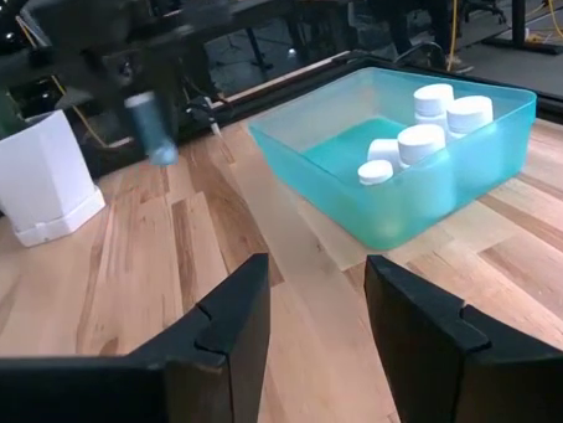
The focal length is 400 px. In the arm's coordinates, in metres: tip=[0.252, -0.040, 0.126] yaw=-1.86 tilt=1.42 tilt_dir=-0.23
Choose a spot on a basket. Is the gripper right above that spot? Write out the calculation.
Basket: pixel (425, 180)
Going straight down, the gripper lands: below the picture
Error right in the picture ≈ 0.069 m
Error up in the picture ≈ 0.189 m
Picture right, in the arm's axes = (cos(yaw), sin(yaw)) = (cos(-1.86), sin(-1.86)) = (-0.285, -0.958)
Picture up, in the arm's axes = (-sin(yaw), cos(yaw)) = (0.958, -0.285)
Move = error right * picture right + error up * picture up = 0.069 * (-0.285, -0.958) + 0.189 * (0.958, -0.285) = (0.161, -0.120) m
New position = tip + move = (0.252, -0.040) + (0.161, -0.120) = (0.413, -0.160) m
Length of the move = sqrt(0.161^2 + (-0.120)^2) = 0.201 m
Lined up (within 0.02 m)? 0.201 >= 0.02, so no
